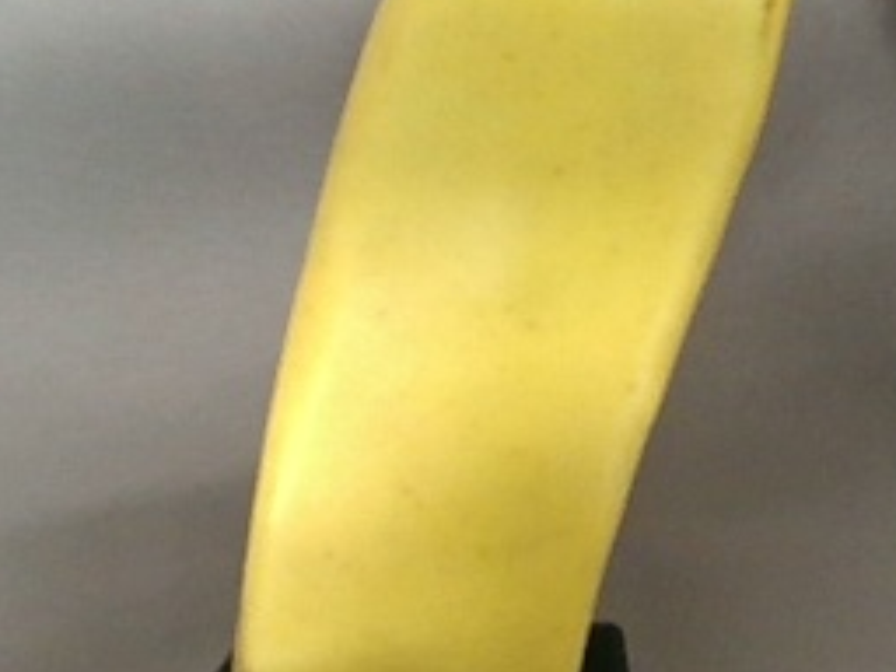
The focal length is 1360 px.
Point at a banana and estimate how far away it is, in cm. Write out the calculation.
Pixel: (544, 148)
Opposite edges: (299, 287), (661, 384)
Size in the image = √((661 - 299)² + (384 - 287)²) = 375 px
Physical size ≈ 3.3 cm
Depth = focal length · physical size / size in the image = 1360 · 3.3 / 375 = 12.0 cm
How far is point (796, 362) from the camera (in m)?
0.206
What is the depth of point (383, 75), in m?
0.115
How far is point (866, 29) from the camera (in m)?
0.194
